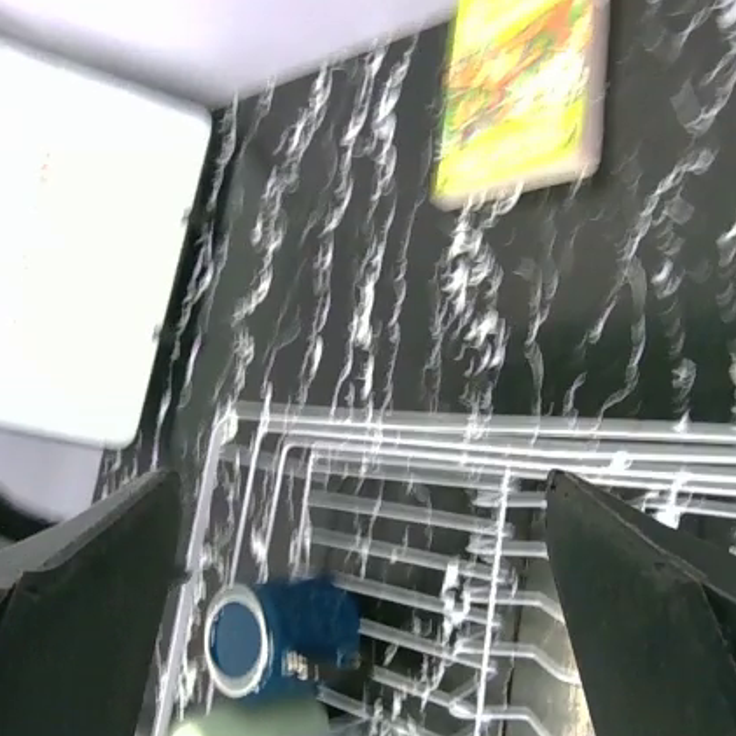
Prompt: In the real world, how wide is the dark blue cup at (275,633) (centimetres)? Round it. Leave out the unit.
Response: 8

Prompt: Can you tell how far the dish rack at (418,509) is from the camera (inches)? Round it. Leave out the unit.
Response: 21

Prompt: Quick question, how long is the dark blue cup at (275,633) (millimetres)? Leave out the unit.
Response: 114

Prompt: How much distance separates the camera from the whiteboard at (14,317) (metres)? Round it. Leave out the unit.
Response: 0.74

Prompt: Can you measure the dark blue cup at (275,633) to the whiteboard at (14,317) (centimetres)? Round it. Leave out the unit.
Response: 49

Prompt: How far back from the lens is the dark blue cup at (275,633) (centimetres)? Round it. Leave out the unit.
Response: 46

